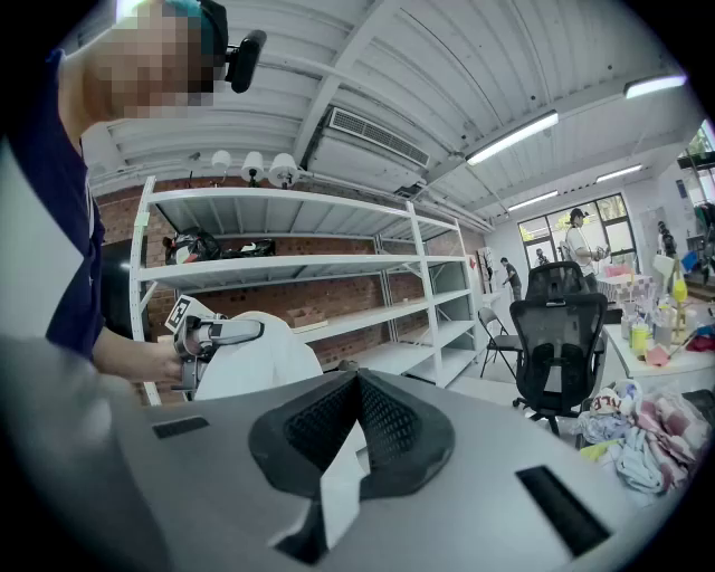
checking depth order, the spot at pixel (371, 133) or the garment at (251, 361) nearer the camera? Answer in a sentence. Answer: Of the spot at pixel (371, 133) and the garment at (251, 361), the one in front from the camera's view is the garment at (251, 361).
checking depth order, the spot at pixel (227, 383) or the spot at pixel (398, 230) nearer the camera? Answer in a sentence. Answer: Of the spot at pixel (227, 383) and the spot at pixel (398, 230), the one in front from the camera's view is the spot at pixel (227, 383).
checking depth order, the spot at pixel (394, 287) or the spot at pixel (372, 258) nearer the camera? Answer in a sentence. Answer: Of the spot at pixel (394, 287) and the spot at pixel (372, 258), the one in front from the camera's view is the spot at pixel (372, 258).
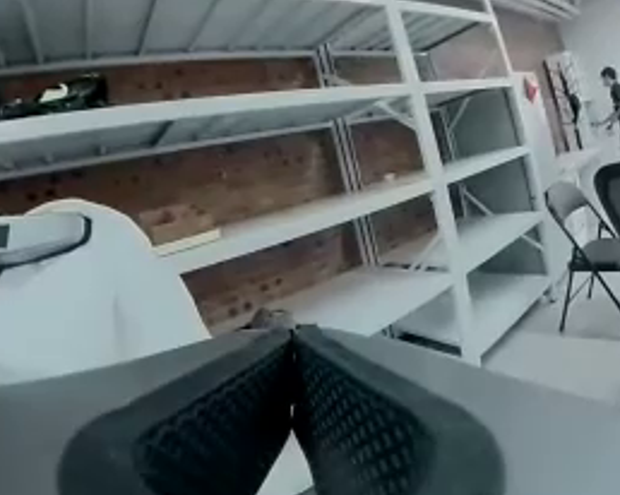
checking depth order, the spot at pixel (481, 106) or the spot at pixel (116, 169) nearer the camera? Answer in a sentence. Answer: Of the spot at pixel (481, 106) and the spot at pixel (116, 169), the one in front from the camera's view is the spot at pixel (116, 169).
checking depth order, the spot at pixel (54, 251) or the spot at pixel (424, 87) nearer the camera? Answer in a sentence. Answer: Of the spot at pixel (54, 251) and the spot at pixel (424, 87), the one in front from the camera's view is the spot at pixel (54, 251).
checking depth order, the spot at pixel (501, 265) or the spot at pixel (515, 54) nearer the camera? Answer in a sentence. Answer: Of the spot at pixel (501, 265) and the spot at pixel (515, 54), the one in front from the camera's view is the spot at pixel (501, 265).
